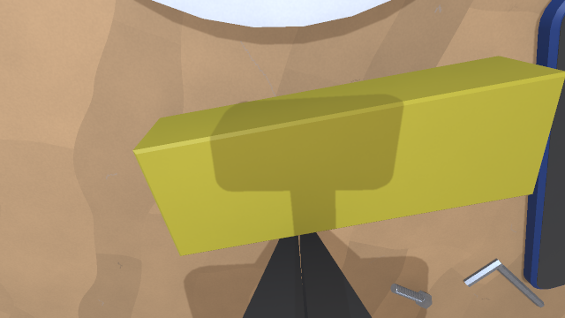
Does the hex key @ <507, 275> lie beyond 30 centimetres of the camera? nope
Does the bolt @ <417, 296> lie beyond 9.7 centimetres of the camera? yep
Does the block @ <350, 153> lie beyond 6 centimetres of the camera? yep
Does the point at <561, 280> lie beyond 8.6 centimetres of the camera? yep
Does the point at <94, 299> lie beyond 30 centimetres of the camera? nope
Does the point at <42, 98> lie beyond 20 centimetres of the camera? nope
